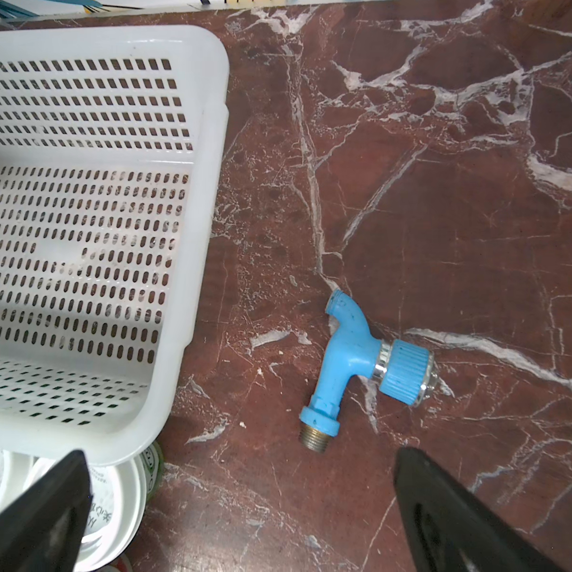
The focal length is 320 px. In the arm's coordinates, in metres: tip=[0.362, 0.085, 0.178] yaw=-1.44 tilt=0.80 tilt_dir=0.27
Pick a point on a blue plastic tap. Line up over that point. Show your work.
Blue plastic tap: pixel (361, 362)
Going straight down, the gripper lands at: (271, 423)
Offset right in the picture ≈ 0.066 m
Offset up in the picture ≈ 0.040 m
Picture right, in the arm's axes = (cos(yaw), sin(yaw)) = (cos(-1.44), sin(-1.44)) = (0.130, -0.991)
Picture up, in the arm's axes = (-sin(yaw), cos(yaw)) = (0.991, 0.130)
Move = offset right × picture right + offset up × picture up = 0.066 × (0.130, -0.991) + 0.040 × (0.991, 0.130) = (0.048, -0.060) m
Goal = tip + move = (0.362, 0.085) + (0.048, -0.060) = (0.410, 0.025) m
Distance to move = √(0.048² + (-0.060)²) = 0.077 m
Lined up already (within 0.02 m)? 0.077 ≥ 0.02, so no
